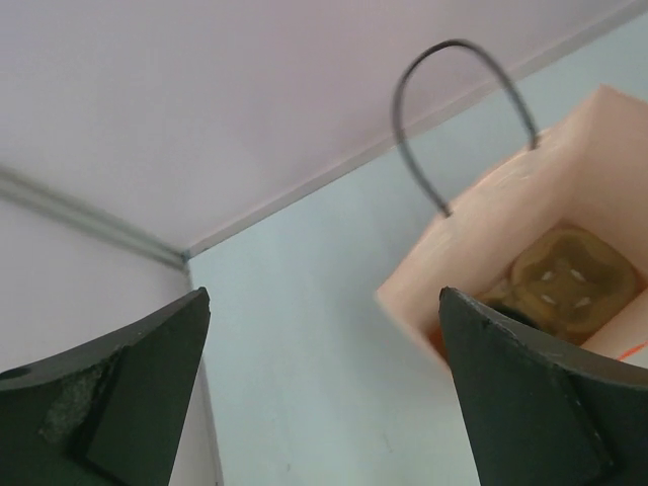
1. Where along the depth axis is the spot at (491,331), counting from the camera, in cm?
About 10.1 centimetres.
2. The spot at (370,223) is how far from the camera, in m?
About 0.592 metres.
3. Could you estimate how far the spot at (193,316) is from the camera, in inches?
About 5.1 inches.
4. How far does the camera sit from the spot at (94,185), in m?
About 0.549 metres.
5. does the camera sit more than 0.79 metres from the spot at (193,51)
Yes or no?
No.
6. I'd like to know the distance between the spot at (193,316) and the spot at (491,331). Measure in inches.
About 3.6 inches.
